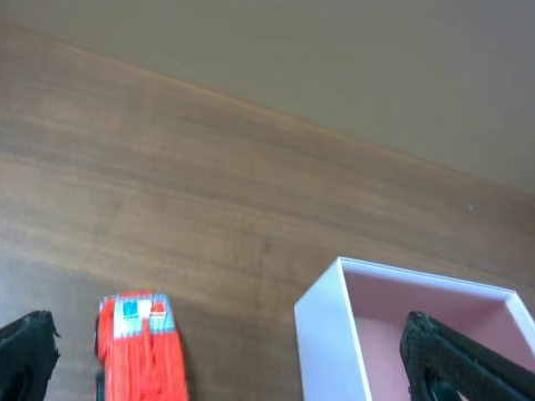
1. is the red toy fire truck left of the jaws
yes
2. How much up or down, in end-effector terms, separates the jaws' aim from the red toy fire truck?
down: 11.5 cm
3. The red toy fire truck — how far ahead of the fingertips along the approach axis?
9.5 cm
